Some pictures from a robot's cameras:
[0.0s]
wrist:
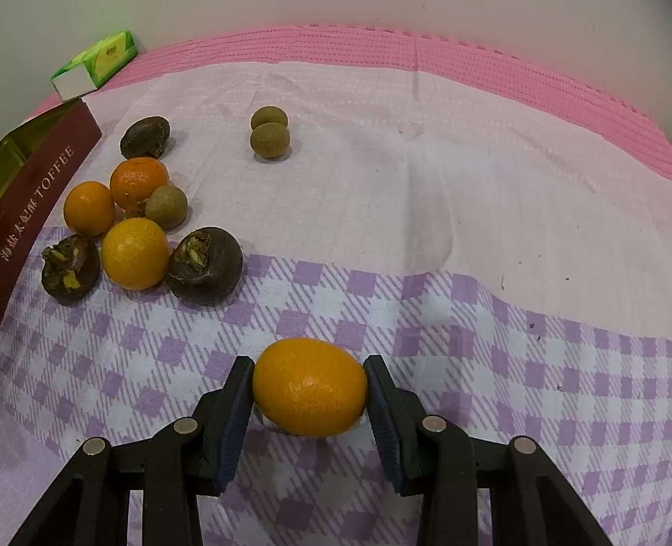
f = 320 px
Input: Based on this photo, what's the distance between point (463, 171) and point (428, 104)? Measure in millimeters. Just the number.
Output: 86
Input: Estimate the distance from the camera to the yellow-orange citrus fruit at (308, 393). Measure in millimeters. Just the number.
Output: 94
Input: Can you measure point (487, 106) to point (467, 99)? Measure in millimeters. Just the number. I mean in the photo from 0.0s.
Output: 20
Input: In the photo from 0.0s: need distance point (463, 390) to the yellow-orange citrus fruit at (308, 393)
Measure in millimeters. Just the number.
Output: 57
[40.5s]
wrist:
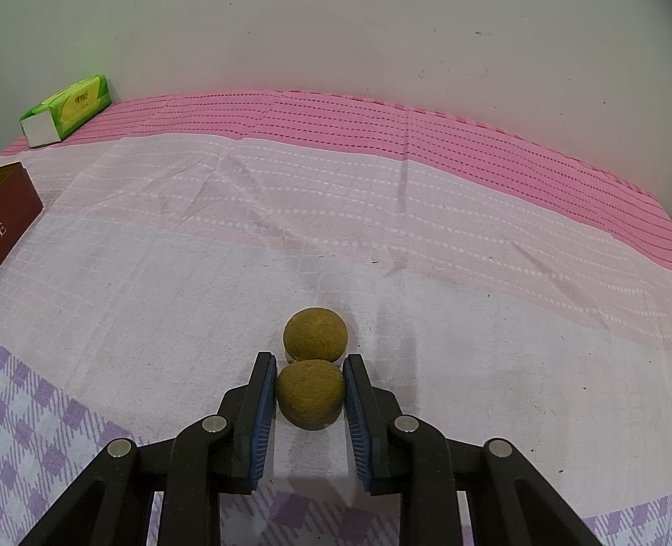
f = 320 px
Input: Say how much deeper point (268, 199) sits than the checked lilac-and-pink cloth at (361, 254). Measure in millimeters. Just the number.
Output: 28
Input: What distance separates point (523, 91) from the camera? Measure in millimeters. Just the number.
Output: 293
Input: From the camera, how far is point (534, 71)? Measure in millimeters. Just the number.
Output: 269
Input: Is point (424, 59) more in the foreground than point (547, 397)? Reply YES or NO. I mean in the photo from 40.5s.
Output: NO.
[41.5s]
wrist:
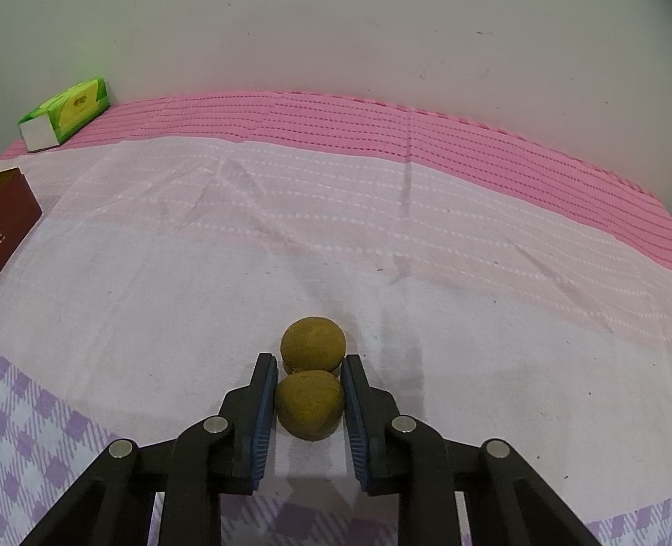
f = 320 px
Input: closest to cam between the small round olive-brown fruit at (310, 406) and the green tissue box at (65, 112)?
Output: small round olive-brown fruit
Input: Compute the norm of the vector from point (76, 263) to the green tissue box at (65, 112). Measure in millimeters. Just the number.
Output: 334
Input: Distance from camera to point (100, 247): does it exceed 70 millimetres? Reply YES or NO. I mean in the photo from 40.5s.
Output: YES.
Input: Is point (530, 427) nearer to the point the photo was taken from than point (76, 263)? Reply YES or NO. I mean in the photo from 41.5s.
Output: YES.
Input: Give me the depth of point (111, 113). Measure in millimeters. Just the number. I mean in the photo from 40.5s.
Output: 341
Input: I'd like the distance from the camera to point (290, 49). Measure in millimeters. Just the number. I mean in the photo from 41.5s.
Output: 311
